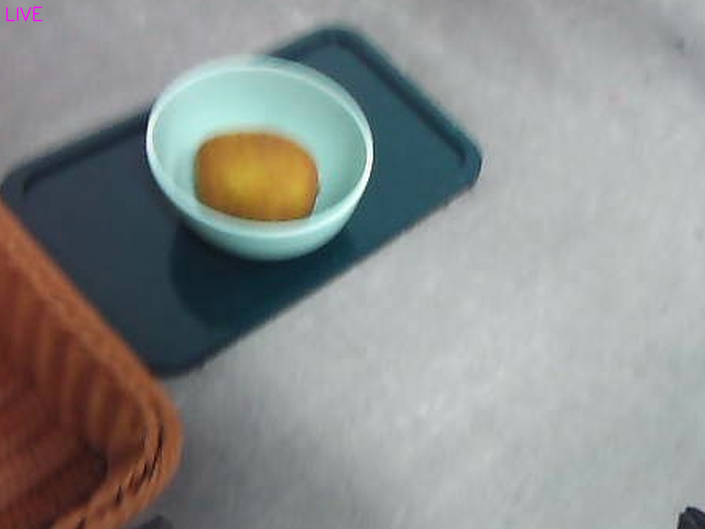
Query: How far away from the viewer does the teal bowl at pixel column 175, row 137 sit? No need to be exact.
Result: It's about 41 cm away.
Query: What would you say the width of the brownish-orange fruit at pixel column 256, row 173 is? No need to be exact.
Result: Probably around 7 cm.
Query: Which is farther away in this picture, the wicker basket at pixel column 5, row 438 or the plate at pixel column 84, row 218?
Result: The plate is farther.
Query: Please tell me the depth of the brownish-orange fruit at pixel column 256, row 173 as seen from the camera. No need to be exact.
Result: Looks like 40 cm.
